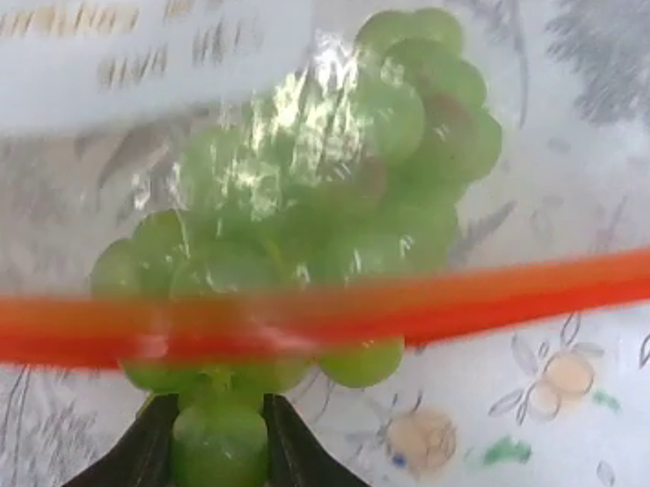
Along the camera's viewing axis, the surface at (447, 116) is 162 millimeters out.
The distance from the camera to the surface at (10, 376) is 216 millimeters.
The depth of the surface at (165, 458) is 107 millimeters.
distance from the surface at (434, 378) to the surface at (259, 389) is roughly 85 millimeters
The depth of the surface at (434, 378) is 207 millimeters.
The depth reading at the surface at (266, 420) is 126 millimeters.
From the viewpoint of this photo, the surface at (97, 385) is 214 millimeters away.
